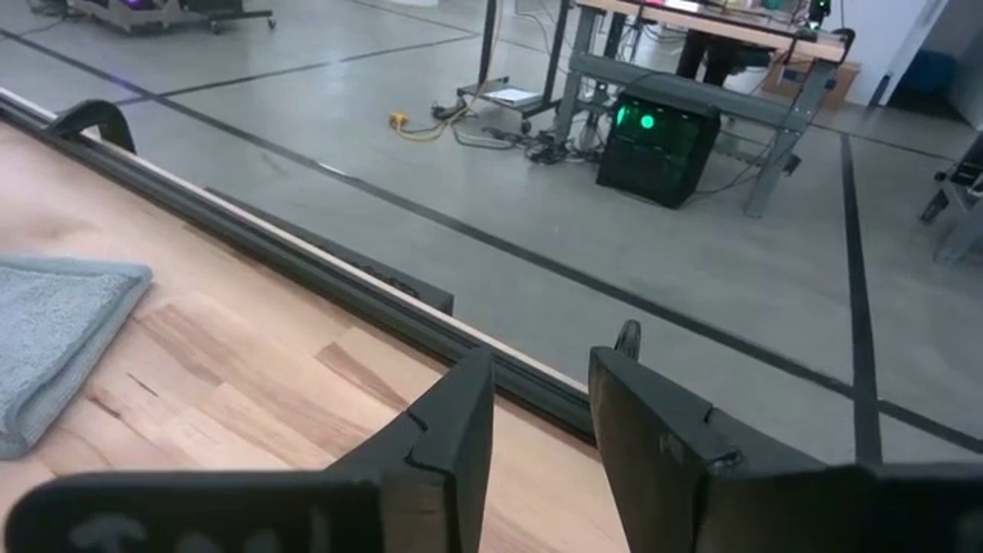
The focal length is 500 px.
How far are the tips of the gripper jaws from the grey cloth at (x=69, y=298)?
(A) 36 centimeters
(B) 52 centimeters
A
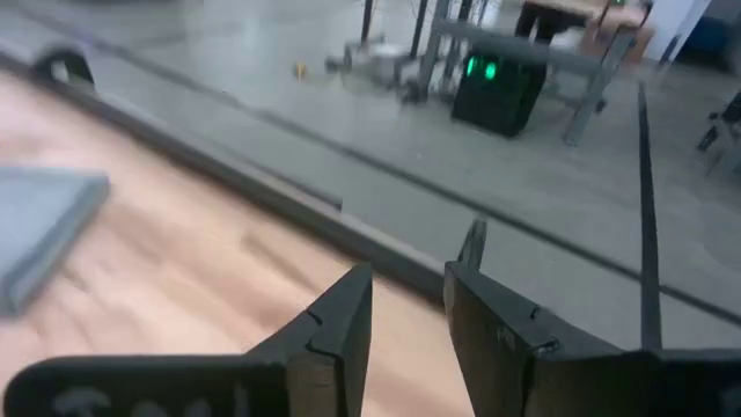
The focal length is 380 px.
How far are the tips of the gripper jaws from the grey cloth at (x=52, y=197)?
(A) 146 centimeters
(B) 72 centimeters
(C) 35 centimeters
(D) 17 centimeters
C
